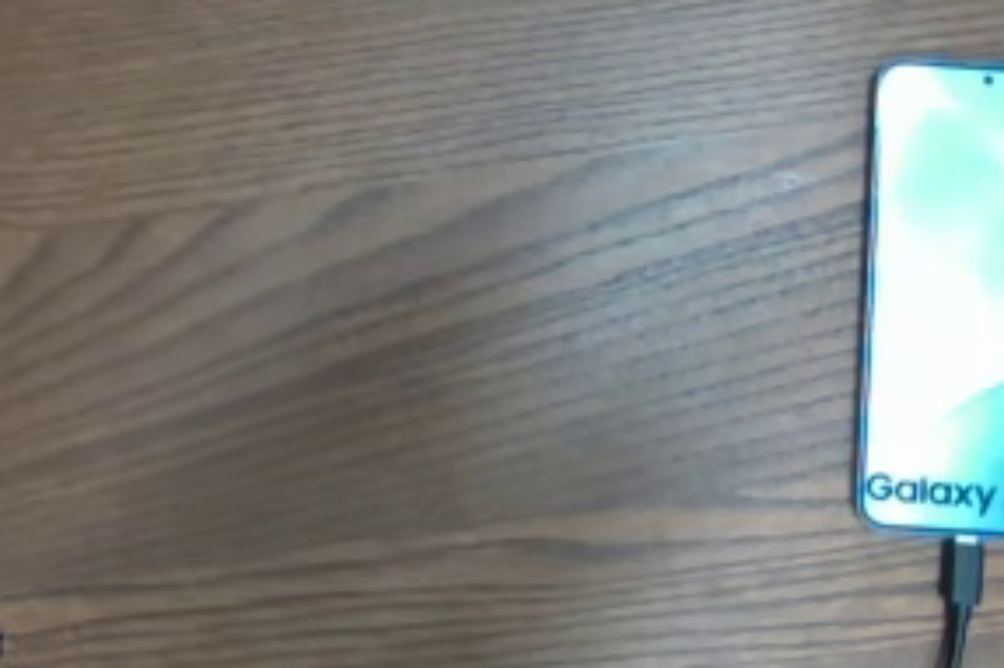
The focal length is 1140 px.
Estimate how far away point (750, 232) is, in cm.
39.2
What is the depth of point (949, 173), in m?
0.39
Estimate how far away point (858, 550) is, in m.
0.38
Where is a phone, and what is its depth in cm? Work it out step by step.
Position in the image: (988, 127)
Endpoints: (971, 532), (983, 63)
Size in the image = sqrt((983 - 971)^2 + (532 - 63)^2) = 469 px
True size ≈ 15.8 cm
Depth = focal length * true size / size in the image = 1140 * 15.8 / 469 = 38.4 cm
